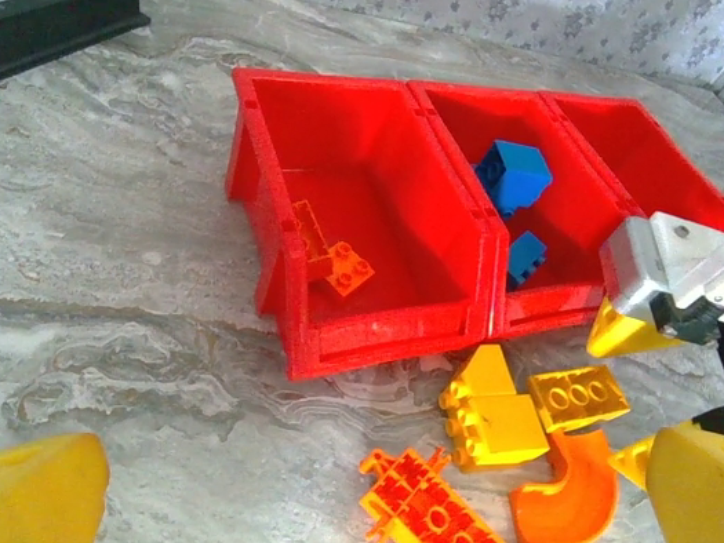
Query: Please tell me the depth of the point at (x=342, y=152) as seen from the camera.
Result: 394 millimeters.
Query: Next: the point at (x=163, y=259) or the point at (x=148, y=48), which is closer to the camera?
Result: The point at (x=163, y=259).
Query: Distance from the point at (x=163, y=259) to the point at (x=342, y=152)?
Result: 150 millimeters.
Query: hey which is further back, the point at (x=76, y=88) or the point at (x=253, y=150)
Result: The point at (x=76, y=88).
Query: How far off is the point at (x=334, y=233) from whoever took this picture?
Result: 369 millimeters.
